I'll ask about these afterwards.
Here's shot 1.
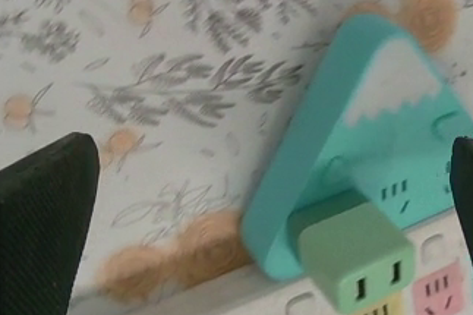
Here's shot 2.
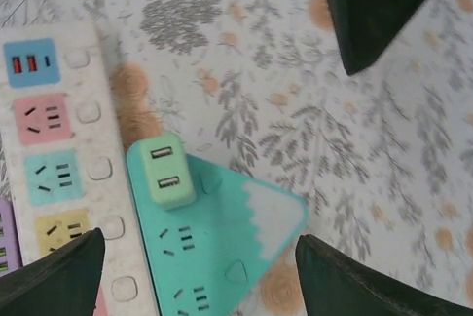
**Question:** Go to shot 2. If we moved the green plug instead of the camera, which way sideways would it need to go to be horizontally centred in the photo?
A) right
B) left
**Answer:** A

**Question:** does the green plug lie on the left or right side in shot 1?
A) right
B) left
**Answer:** A

